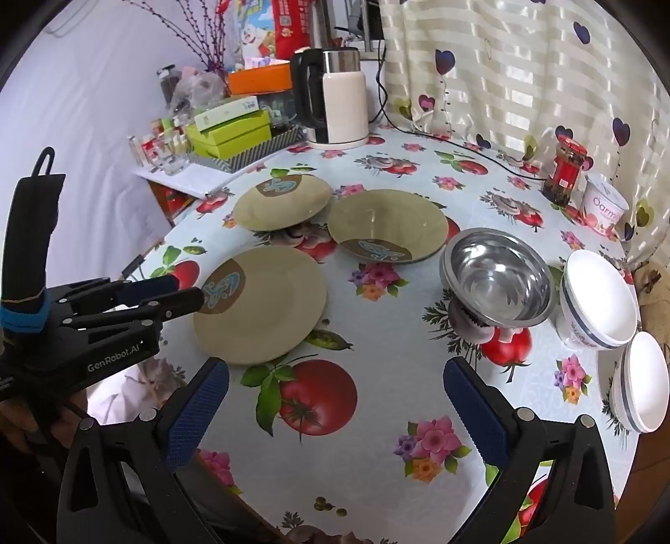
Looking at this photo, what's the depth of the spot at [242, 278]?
11.3 inches
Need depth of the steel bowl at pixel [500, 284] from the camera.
9.7 inches
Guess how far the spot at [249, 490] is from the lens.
5.8 inches
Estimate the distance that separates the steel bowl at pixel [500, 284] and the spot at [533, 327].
2.5 inches
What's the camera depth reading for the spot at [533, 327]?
8.2 inches
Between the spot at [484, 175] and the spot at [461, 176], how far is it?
2.3 inches
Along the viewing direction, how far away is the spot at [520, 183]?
15.6 inches
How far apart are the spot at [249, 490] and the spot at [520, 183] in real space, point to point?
24.9 inches
